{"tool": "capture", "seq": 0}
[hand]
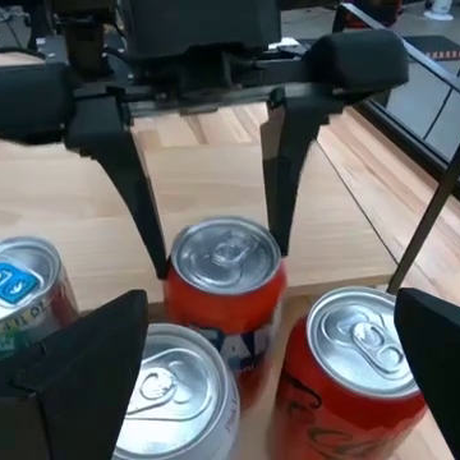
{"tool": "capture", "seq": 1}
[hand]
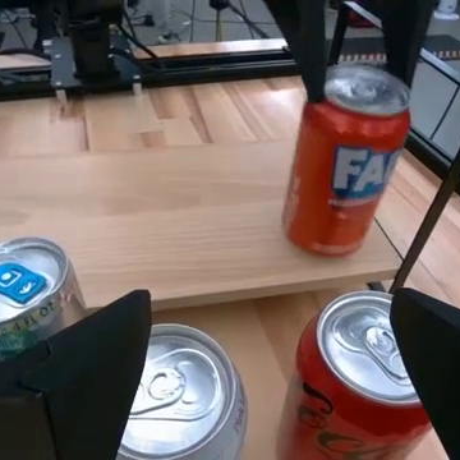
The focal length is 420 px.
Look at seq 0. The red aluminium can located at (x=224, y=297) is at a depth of 19 centimeters.
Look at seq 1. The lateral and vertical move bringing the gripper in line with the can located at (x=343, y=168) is 5 centimeters right and 0 centimeters up.
